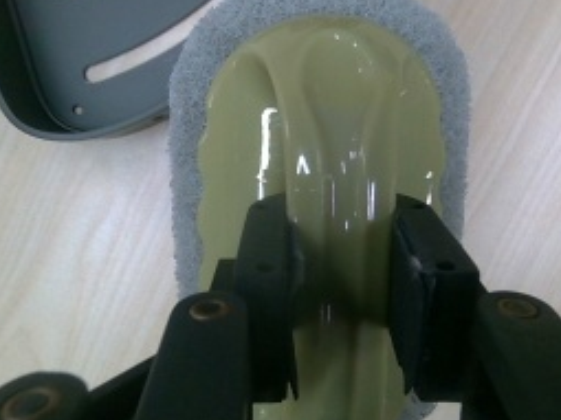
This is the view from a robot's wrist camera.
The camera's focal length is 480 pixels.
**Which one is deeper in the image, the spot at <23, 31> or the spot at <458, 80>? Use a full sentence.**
Comparing the spot at <458, 80> with the spot at <23, 31>, the object at greater depth is the spot at <23, 31>.

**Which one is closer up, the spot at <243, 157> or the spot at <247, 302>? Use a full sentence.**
Comparing how far the spot at <243, 157> and the spot at <247, 302> are from the camera, the nearer is the spot at <247, 302>.

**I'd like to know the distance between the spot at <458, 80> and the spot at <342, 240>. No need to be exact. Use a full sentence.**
A straight line from the spot at <458, 80> to the spot at <342, 240> would be 65mm long.

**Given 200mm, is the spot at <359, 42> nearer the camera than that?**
Yep

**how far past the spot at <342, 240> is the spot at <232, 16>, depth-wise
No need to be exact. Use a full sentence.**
Seen from the camera, the spot at <232, 16> lies further off than the spot at <342, 240> by about 28mm.

